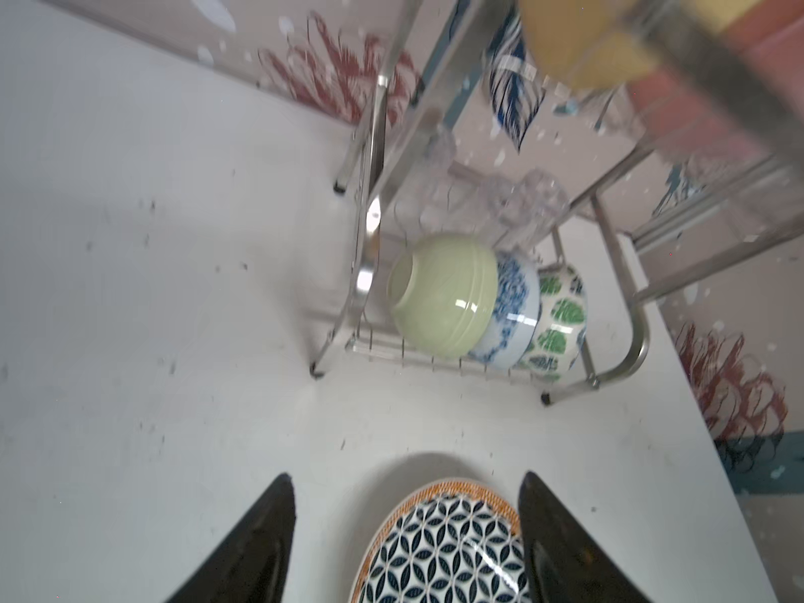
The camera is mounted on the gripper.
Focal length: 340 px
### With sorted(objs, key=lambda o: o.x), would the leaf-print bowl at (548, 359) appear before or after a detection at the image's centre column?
after

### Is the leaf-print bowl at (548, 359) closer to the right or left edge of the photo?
right

